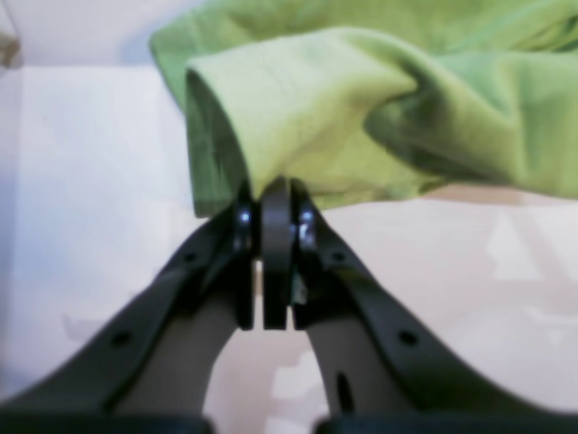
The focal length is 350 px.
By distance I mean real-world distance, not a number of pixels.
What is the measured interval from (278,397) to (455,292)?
0.376 ft

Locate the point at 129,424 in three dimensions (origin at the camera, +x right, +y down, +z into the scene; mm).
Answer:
(-17, 23, 37)

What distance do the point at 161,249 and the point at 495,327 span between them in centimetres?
17.6

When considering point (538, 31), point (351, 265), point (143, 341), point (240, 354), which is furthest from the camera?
point (240, 354)

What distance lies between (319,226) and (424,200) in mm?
92

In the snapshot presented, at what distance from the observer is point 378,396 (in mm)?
63

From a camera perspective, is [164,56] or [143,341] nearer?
[143,341]

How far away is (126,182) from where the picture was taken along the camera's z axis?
172mm

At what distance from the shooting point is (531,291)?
0.582 ft

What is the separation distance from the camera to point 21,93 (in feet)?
0.545

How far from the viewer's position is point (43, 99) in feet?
0.544

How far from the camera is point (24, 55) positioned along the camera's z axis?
0.162 meters

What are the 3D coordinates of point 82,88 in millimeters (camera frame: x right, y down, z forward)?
(-100, -62, 164)

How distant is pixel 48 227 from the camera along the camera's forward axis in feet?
0.586

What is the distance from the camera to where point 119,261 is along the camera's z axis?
0.181 m

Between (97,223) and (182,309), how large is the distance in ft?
0.433

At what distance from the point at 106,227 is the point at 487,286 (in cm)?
19.6

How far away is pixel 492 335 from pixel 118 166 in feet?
0.686

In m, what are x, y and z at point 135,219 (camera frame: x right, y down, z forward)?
(-0.079, 0.001, 0.176)

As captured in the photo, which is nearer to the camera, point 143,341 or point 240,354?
point 143,341

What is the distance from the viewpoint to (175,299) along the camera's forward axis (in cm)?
7.1

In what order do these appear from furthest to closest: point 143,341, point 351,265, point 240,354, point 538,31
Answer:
point 240,354, point 538,31, point 351,265, point 143,341
